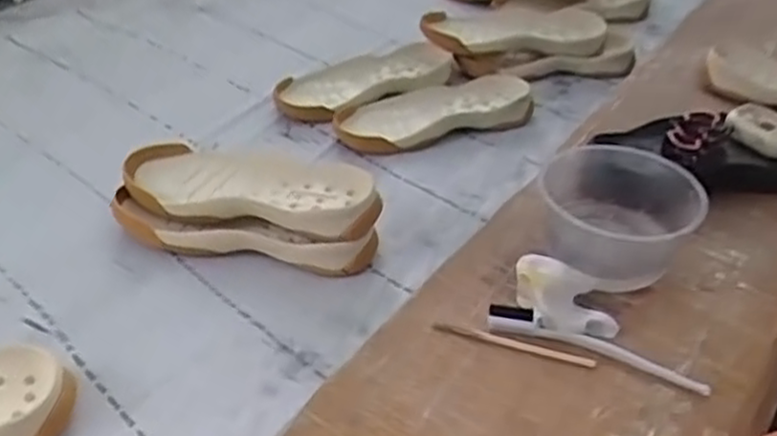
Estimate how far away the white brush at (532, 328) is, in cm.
59.8
